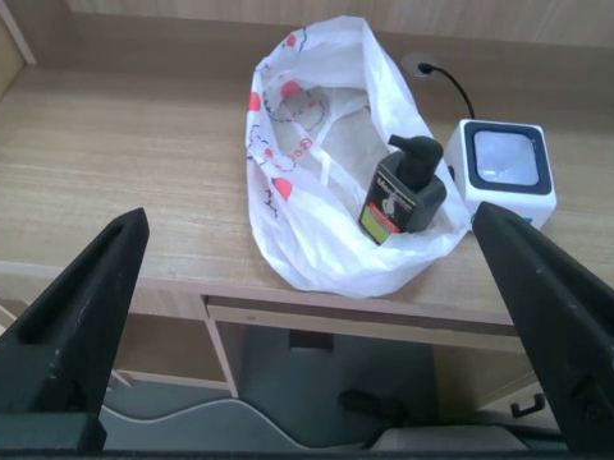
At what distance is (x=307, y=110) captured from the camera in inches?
22.19

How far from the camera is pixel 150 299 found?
0.490 m

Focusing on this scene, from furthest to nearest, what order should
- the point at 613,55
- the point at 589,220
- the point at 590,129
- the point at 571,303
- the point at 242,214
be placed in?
1. the point at 613,55
2. the point at 590,129
3. the point at 589,220
4. the point at 242,214
5. the point at 571,303

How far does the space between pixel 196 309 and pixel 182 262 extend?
0.115 m

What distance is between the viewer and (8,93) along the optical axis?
1.768 ft

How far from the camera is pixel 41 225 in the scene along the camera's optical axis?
17.04 inches

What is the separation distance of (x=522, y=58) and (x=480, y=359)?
22.43 inches

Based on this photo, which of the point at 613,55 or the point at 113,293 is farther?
the point at 613,55

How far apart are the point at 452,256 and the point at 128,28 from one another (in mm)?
585

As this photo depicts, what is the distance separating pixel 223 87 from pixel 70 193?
252 millimetres

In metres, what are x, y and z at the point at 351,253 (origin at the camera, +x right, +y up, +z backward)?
(0.036, -0.020, -0.353)

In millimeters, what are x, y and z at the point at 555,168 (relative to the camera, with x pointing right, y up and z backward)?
(310, 77, -554)

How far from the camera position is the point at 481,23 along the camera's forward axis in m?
0.677

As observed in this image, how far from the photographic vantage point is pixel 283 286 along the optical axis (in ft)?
1.381

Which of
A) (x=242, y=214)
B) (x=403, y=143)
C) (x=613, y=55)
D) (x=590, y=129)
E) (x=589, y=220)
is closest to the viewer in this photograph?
(x=403, y=143)

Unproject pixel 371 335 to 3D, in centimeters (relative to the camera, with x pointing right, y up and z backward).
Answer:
(8.1, -13.5, -54.4)

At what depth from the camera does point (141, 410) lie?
0.967 m

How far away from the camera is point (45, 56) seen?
0.588 m

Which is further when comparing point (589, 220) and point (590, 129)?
point (590, 129)

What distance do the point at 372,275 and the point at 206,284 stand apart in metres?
0.167

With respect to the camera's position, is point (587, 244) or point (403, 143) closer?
point (403, 143)

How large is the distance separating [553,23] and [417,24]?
202 mm

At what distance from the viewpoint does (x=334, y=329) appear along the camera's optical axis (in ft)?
1.769
